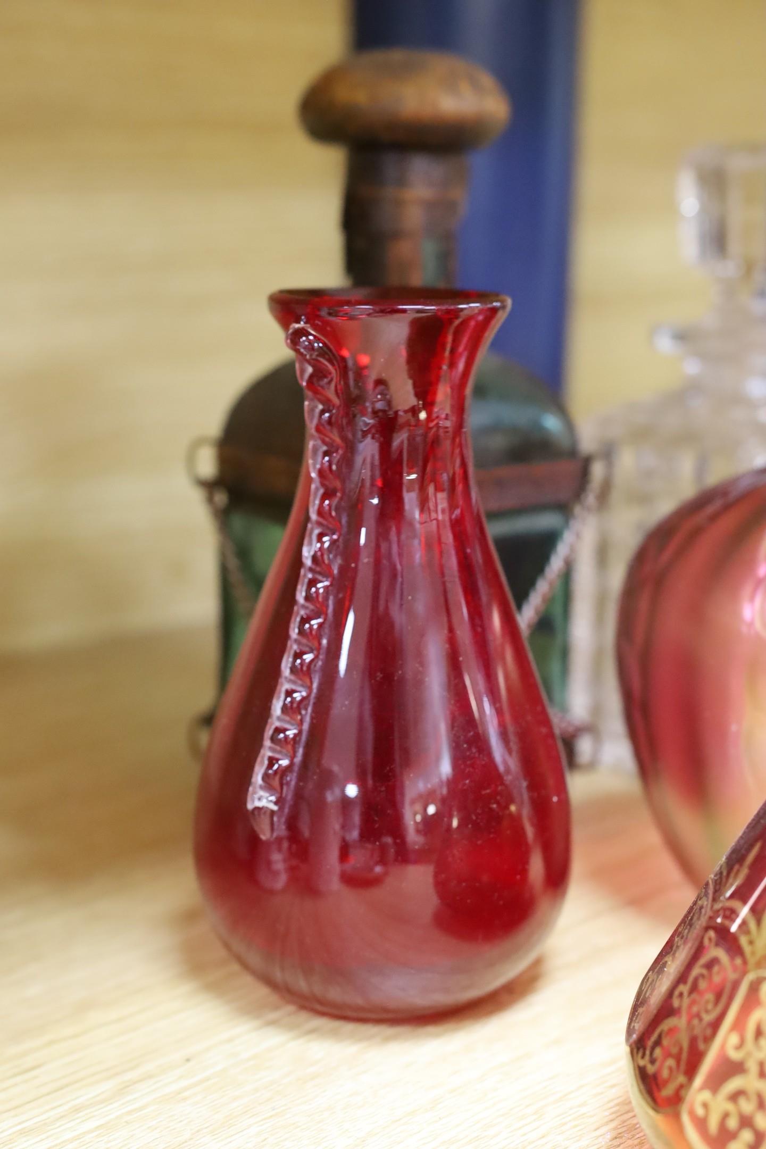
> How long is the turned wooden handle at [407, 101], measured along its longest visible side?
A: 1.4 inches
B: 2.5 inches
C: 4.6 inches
B
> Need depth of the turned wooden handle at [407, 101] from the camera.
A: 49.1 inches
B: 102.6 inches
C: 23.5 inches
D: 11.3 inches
C
